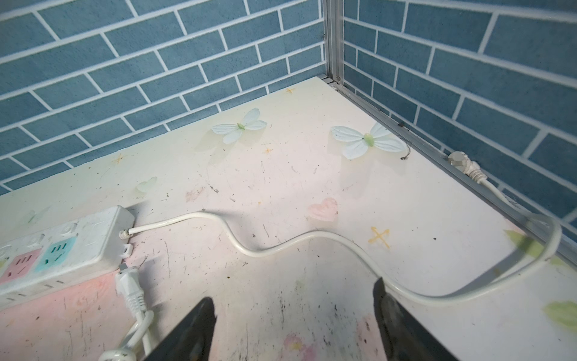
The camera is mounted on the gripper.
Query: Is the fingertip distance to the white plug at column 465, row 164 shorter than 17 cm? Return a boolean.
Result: False
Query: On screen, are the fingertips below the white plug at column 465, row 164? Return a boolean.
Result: True.
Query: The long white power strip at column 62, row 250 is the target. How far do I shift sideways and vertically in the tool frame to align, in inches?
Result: Left: 10.8 in, down: 3.2 in.
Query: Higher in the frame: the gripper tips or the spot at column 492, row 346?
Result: The gripper tips.
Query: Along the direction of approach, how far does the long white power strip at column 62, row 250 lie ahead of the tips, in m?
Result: 0.119 m.
